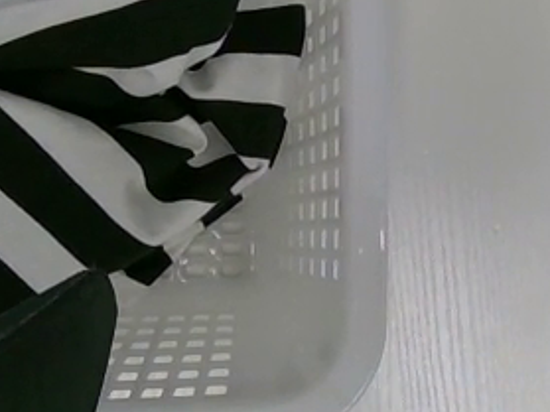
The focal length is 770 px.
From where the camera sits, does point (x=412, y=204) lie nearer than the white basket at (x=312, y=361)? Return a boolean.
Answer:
False
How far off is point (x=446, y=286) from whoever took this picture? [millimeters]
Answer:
347
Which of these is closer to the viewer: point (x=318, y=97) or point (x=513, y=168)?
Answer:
point (x=318, y=97)
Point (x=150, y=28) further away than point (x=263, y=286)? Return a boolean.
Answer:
False
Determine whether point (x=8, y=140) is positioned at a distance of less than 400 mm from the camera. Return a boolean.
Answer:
True
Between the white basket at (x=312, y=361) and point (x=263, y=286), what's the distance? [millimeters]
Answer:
83
